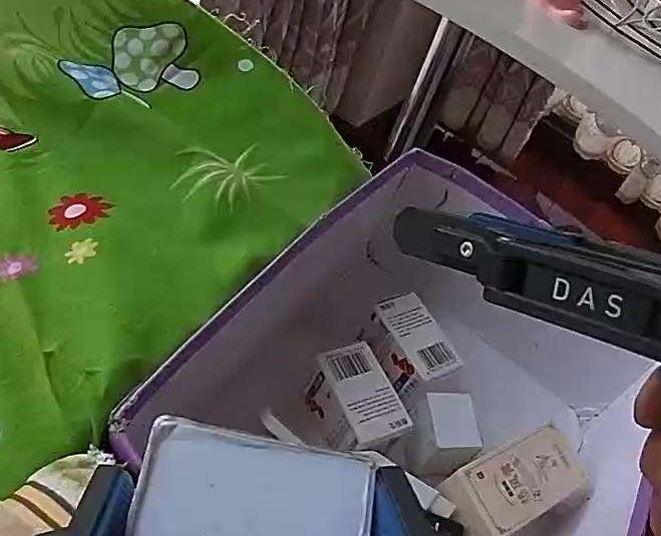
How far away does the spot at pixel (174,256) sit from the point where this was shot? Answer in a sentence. The estimated depth of the spot at pixel (174,256) from the camera is 314 mm.
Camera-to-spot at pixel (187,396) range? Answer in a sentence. Looking through the camera, the spot at pixel (187,396) is about 312 mm away.
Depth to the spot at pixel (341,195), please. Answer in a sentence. In this image, the depth of the spot at pixel (341,195) is roughly 395 mm.
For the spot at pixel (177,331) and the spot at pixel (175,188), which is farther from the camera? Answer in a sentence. Comparing the spot at pixel (177,331) with the spot at pixel (175,188), the object at greater depth is the spot at pixel (175,188).
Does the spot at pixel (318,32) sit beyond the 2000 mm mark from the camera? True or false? False.
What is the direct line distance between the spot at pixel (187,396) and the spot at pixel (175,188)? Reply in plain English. Straight-line distance, the spot at pixel (187,396) to the spot at pixel (175,188): 120 mm.
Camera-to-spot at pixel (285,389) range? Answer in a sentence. The camera's distance to the spot at pixel (285,389) comes out to 398 mm.
